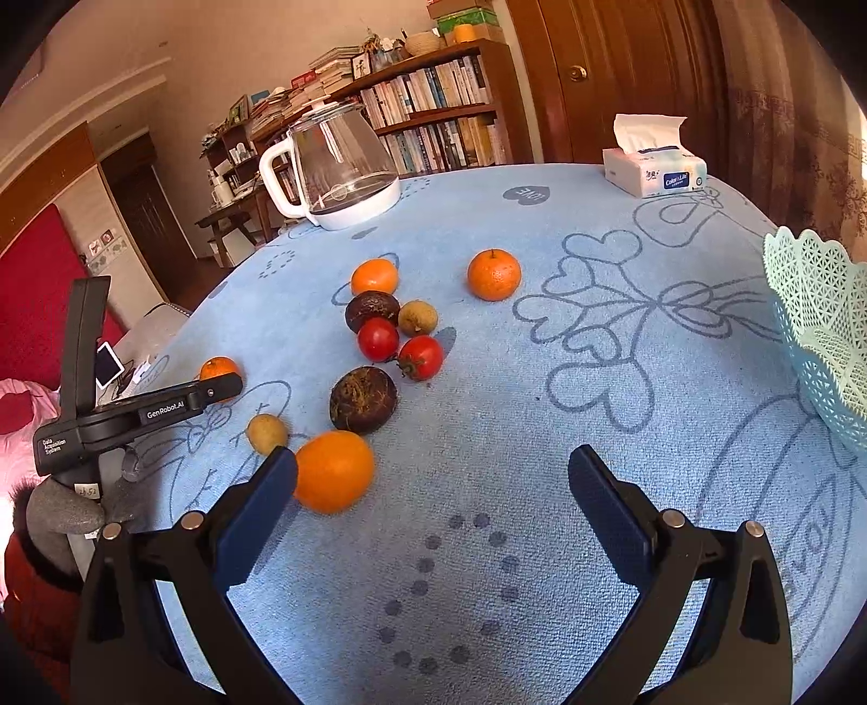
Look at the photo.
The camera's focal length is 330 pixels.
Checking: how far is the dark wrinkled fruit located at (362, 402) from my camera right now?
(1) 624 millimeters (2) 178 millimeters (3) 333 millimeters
2
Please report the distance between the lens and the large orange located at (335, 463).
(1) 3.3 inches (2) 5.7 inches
2
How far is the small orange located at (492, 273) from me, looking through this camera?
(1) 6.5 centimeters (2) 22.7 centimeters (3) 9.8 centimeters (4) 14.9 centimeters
2
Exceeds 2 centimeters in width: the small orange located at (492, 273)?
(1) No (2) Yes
2
